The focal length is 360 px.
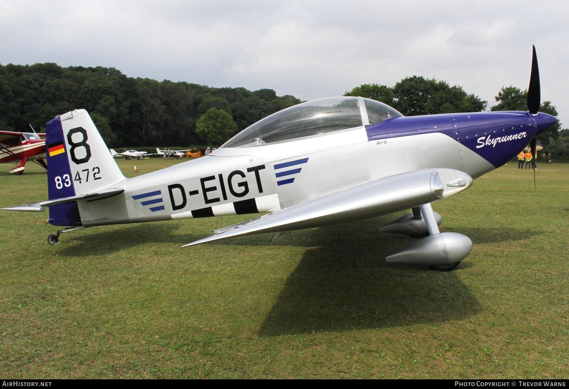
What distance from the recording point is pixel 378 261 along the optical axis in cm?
480

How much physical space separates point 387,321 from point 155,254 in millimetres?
3562

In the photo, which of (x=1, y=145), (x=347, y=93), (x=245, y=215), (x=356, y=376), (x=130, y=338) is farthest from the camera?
(x=347, y=93)

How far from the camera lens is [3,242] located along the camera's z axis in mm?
5977

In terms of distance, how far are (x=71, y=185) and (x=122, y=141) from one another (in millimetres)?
79404

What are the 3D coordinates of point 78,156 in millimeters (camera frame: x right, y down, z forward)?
(-3190, -583, 5570)

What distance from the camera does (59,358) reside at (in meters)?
2.81

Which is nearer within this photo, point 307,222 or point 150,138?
point 307,222

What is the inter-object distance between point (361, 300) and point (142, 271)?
2826mm

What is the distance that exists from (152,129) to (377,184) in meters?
82.2

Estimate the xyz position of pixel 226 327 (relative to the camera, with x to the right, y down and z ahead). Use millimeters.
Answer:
(-523, 1203, 3254)

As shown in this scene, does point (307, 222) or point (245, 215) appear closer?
point (307, 222)

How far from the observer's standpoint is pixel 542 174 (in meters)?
20.5

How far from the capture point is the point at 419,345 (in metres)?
2.89

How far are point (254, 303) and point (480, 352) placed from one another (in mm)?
2057

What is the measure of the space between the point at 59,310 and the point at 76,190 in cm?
251

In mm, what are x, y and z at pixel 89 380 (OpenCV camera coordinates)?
(-1383, 1321, 2551)

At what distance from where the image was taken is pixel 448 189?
3.00 meters

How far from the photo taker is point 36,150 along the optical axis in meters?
19.7

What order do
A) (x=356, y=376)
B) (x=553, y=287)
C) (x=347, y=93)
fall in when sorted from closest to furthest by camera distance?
(x=356, y=376) < (x=553, y=287) < (x=347, y=93)

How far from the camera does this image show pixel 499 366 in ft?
8.46

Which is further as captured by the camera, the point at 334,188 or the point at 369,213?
the point at 334,188

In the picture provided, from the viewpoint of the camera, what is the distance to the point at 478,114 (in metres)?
4.62
